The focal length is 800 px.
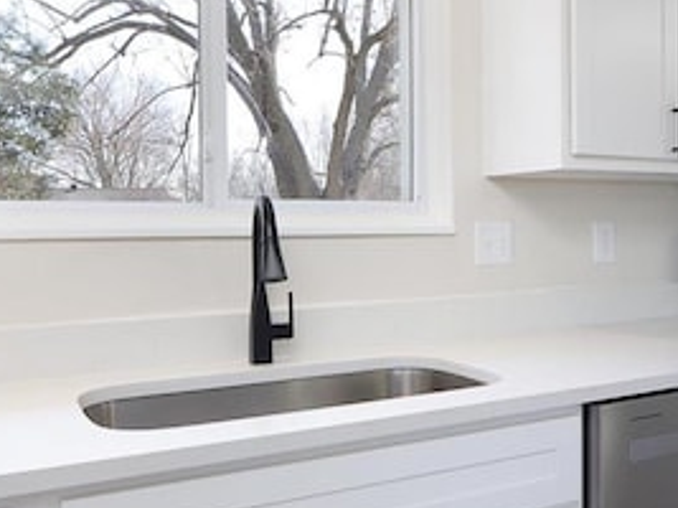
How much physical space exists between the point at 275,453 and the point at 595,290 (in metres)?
1.43

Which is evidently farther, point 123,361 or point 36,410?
point 123,361

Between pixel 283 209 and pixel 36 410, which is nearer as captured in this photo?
pixel 36 410

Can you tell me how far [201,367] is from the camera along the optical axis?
178 centimetres

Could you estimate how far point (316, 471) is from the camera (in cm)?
123

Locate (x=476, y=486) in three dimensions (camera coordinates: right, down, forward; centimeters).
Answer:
(24, 41, 135)

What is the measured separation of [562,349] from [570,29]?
0.78 meters

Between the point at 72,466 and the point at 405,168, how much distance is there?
4.45ft

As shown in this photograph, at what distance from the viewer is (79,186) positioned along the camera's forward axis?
1.84 meters

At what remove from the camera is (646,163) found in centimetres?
201

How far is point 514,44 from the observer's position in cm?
206

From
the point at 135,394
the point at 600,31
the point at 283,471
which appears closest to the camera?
the point at 283,471

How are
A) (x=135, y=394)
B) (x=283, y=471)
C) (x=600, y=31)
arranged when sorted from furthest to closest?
(x=600, y=31)
(x=135, y=394)
(x=283, y=471)

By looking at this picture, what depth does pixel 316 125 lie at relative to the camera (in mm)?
2112

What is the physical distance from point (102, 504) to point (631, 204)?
1866 mm

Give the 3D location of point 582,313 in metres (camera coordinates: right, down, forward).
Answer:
(0.72, 0.18, 2.29)

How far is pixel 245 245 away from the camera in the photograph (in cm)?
191

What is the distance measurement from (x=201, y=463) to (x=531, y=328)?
130 cm

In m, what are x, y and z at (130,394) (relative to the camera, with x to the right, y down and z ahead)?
(-0.41, 0.28, 1.62)

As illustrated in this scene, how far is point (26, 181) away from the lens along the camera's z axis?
5.90 feet

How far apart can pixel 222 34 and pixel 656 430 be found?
4.38 feet

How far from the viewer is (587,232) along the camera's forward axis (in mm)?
2336

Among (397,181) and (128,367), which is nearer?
(128,367)
